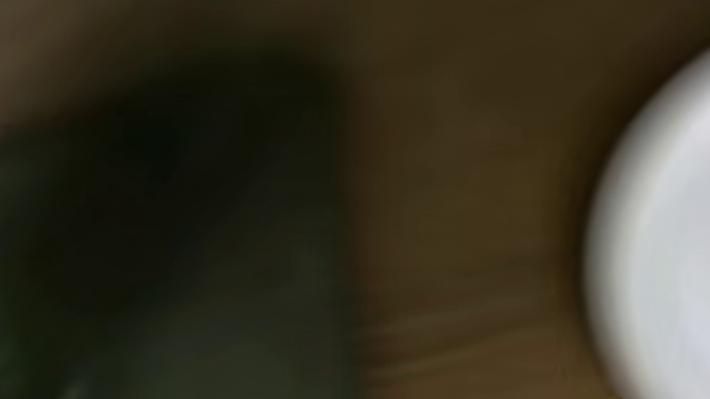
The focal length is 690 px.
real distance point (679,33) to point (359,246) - 164 mm
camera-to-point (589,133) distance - 309 mm
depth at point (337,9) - 369 mm
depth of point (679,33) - 302 mm
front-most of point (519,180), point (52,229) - Point (519,180)
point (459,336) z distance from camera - 317 mm
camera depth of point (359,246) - 343 mm
